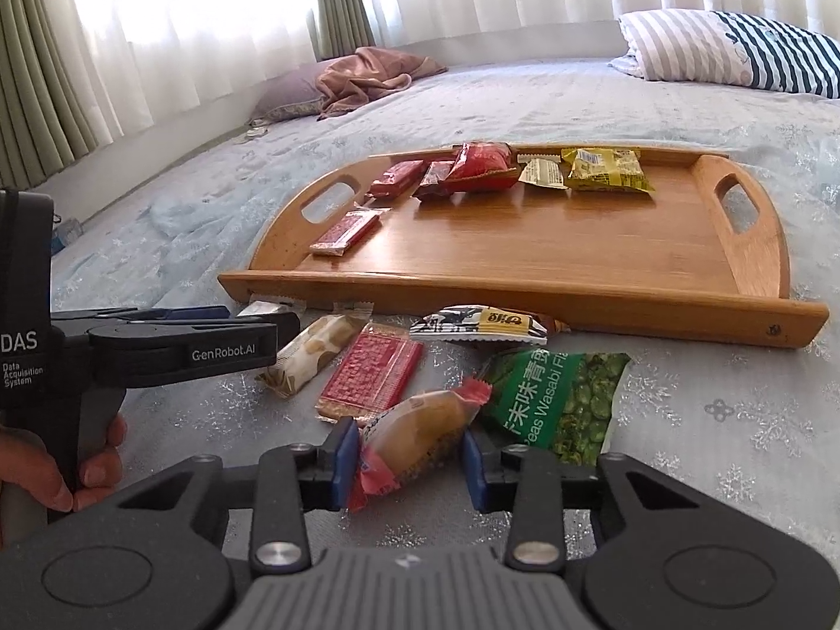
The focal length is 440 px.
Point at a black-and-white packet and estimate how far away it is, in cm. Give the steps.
Pixel: (483, 322)
Edge pixels: (414, 321), (544, 327)
Apparent size = sqrt((544 - 414)^2 + (327 - 321)^2) = 130 px
Physical size ≈ 5.5 cm
Depth = focal length * physical size / apparent size = 440 * 5.5 / 130 = 18.6 cm
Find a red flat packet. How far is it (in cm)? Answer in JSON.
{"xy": [372, 379], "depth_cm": 20.5}
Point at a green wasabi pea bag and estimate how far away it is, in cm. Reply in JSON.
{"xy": [556, 406], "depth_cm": 15.1}
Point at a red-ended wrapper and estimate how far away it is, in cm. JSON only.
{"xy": [420, 428], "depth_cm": 13.0}
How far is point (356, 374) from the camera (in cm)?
21.0
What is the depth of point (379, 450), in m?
0.127
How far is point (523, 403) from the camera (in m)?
0.155
